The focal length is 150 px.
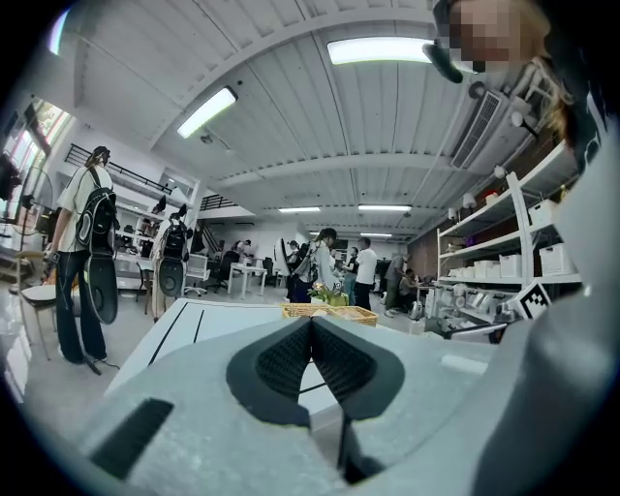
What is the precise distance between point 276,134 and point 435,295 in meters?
4.46

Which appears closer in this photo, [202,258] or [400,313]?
[202,258]

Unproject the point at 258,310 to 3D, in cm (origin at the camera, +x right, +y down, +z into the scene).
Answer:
(-23.9, 30.3, 61.9)

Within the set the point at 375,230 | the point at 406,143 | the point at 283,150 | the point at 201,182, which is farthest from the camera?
the point at 375,230

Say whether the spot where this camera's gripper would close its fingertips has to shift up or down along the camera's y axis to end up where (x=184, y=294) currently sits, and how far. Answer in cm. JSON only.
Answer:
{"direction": "down", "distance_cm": 103.3}

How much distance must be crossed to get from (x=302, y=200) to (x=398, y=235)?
3.87m

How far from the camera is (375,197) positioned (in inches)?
142.00

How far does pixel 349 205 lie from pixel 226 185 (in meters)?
3.57

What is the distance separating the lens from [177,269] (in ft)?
4.64

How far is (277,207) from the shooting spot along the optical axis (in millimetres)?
5137

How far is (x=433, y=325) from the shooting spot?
75.10 inches

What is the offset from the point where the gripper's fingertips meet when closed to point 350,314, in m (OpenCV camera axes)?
(0.125, 0.179, 0.342)

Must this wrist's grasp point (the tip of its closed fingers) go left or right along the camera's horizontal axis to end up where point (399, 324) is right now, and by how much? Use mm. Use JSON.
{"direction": "right", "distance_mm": 1962}

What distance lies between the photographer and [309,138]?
2.07 metres

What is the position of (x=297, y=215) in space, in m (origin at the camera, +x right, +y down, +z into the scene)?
(-0.455, -1.082, 5.319)

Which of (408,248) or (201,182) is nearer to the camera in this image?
(201,182)

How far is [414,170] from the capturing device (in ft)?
7.69

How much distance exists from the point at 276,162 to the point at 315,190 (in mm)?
1308

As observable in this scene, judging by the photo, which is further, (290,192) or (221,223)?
(221,223)

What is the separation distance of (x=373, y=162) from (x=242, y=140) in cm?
233.1

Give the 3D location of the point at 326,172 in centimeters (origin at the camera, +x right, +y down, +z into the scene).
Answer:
(35.9, -154.5, 294.4)

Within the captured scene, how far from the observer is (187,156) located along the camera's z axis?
2428 mm

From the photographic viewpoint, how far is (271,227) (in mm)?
5277

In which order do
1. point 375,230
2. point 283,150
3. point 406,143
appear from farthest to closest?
1. point 375,230
2. point 283,150
3. point 406,143

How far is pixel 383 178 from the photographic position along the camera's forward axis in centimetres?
280.3

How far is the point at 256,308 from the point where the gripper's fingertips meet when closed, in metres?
0.65

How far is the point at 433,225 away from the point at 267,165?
5.14 m
